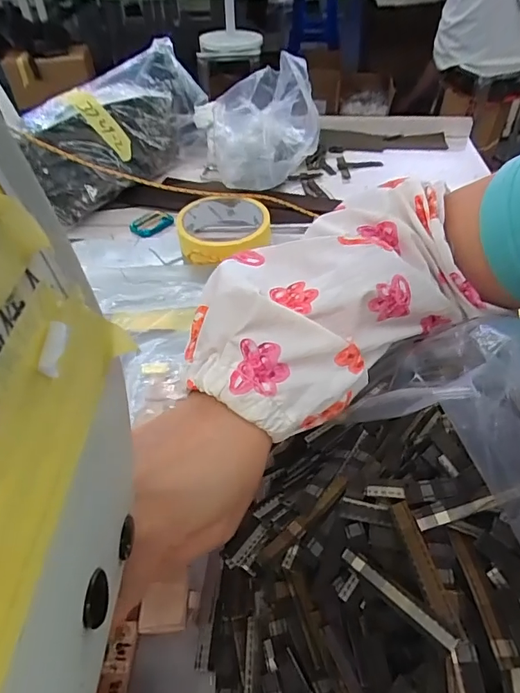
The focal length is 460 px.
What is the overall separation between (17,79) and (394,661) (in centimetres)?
248.5

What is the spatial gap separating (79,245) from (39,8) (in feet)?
7.45

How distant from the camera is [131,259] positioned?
454mm

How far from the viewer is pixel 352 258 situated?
0.24m

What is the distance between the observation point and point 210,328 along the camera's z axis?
22.1 cm

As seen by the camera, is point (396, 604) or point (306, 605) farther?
point (306, 605)

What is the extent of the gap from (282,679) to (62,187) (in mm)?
480

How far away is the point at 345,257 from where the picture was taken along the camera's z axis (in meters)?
0.24

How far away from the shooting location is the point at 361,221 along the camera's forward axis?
0.967ft

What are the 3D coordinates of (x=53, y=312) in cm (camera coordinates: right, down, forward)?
(-3.9, -0.6, 8.7)

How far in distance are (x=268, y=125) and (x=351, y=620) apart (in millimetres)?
489

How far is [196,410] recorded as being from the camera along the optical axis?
0.709ft

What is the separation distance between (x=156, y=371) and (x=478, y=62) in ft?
8.28

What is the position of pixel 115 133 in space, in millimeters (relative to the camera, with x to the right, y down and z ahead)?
(-158, -232, 519)

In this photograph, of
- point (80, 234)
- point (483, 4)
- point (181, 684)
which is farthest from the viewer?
point (483, 4)

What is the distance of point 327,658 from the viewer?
189mm

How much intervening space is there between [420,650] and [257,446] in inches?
4.13

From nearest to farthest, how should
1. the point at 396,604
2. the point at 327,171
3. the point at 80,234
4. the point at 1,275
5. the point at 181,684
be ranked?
the point at 1,275, the point at 396,604, the point at 181,684, the point at 80,234, the point at 327,171

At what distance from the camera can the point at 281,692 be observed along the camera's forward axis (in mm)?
184

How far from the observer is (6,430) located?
0.07 metres

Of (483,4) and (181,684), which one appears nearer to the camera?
(181,684)

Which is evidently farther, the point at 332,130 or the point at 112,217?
the point at 332,130

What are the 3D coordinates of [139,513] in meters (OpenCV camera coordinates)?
(-0.049, 0.069, 0.185)
